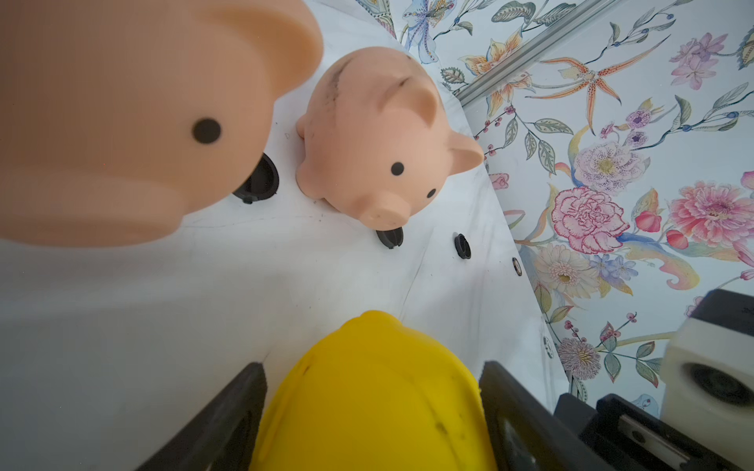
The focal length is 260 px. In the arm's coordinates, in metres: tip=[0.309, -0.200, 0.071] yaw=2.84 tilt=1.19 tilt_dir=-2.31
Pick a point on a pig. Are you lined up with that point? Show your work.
Pig: at (142, 87)
Spot straight below the gripper: (277, 384)
Offset right in the picture: about -0.087 m
Offset up in the picture: about 0.048 m
Picture right, in the arm's axes = (cos(yaw), sin(yaw)) = (cos(2.84), sin(2.84)) = (-0.955, 0.297)
Picture up, in the arm's axes = (-sin(yaw), cos(yaw)) = (-0.297, -0.955)
Move = offset right * picture right + offset up * picture up = -0.087 * (-0.955, 0.297) + 0.048 * (-0.297, -0.955) = (0.069, -0.072) m
New position = tip + move = (0.309, -0.200) + (0.069, -0.072) = (0.378, -0.272) m
Distance to move = sqrt(0.069^2 + (-0.072)^2) = 0.100 m
Lined up (within 0.02 m)? 0.100 >= 0.02, so no
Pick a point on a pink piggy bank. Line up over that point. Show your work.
Pink piggy bank: at (386, 149)
Spot straight below the gripper: (277, 384)
Offset right in the picture: about 0.003 m
Offset up in the picture: about 0.105 m
Picture right, in the arm's axes = (cos(yaw), sin(yaw)) = (cos(2.84), sin(2.84)) = (-0.955, 0.297)
Picture up, in the arm's axes = (-sin(yaw), cos(yaw)) = (-0.297, -0.955)
Move = offset right * picture right + offset up * picture up = 0.003 * (-0.955, 0.297) + 0.105 * (-0.297, -0.955) = (-0.034, -0.099) m
New position = tip + move = (0.309, -0.200) + (-0.034, -0.099) = (0.275, -0.299) m
Distance to move = sqrt((-0.034)^2 + (-0.099)^2) = 0.105 m
Lined up before moving (within 0.02 m)? 0.105 >= 0.02, so no
